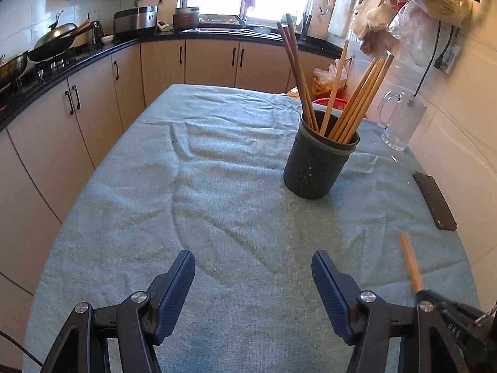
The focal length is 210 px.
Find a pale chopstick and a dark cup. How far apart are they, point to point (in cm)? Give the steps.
Pale chopstick: at (390, 59), depth ≈ 19.8 cm
Dark cup: at (316, 160), depth ≈ 24.7 cm
Difference in the image plane ≈ 17.7 cm
Depth difference = 24.7 − 19.8 = 4.9 cm
Distance = √(difference in the image plane² + depth difference²) = √(17.7² + 4.9²) = 18.4 cm
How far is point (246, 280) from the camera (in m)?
0.206
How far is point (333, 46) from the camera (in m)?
1.256
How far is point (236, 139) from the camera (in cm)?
36.4
